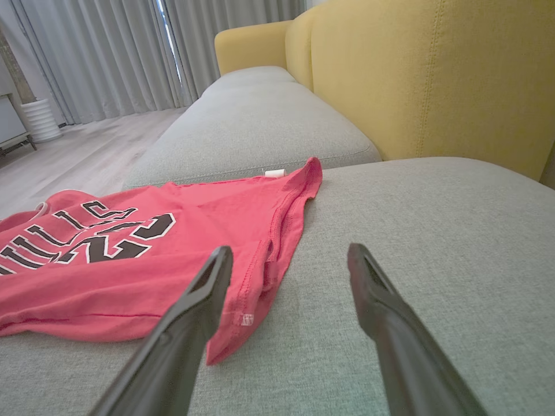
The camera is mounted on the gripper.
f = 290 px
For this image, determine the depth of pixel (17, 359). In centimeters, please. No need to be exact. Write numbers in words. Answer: Eighteen centimetres
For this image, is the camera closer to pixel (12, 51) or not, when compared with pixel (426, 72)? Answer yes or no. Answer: No
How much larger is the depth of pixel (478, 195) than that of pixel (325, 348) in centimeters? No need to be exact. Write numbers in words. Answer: Fourteen centimetres
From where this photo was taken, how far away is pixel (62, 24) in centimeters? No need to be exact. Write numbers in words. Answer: Three hundred four centimetres
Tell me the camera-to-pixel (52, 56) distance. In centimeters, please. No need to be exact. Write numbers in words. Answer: Three hundred fifteen centimetres
